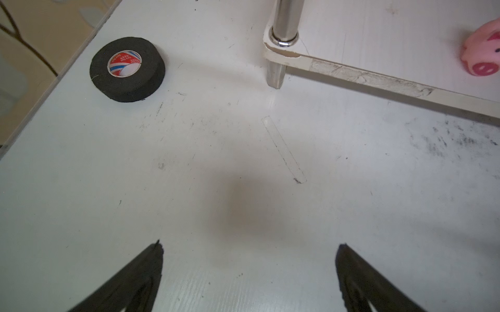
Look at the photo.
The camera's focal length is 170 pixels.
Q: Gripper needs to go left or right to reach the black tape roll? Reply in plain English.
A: Left, that's it.
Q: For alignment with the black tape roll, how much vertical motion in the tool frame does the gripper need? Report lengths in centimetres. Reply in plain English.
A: Around 6.7 cm up, I think.
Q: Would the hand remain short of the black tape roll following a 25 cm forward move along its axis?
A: no
